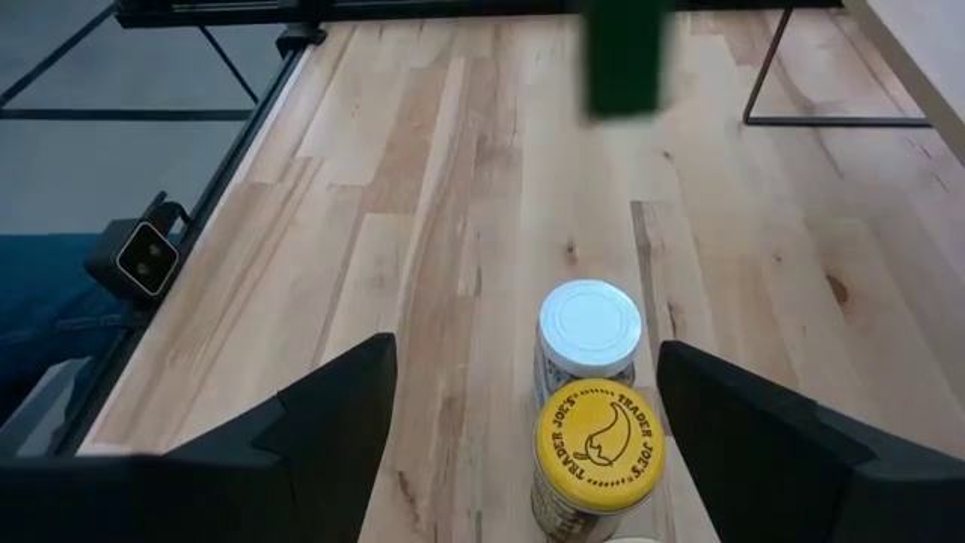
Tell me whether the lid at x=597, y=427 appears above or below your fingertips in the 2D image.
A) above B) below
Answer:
B
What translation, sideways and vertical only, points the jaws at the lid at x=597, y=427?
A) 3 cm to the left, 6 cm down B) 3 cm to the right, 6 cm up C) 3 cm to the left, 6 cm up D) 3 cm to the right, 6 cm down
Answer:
D
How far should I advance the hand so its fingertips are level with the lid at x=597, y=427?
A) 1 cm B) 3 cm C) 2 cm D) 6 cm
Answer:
D
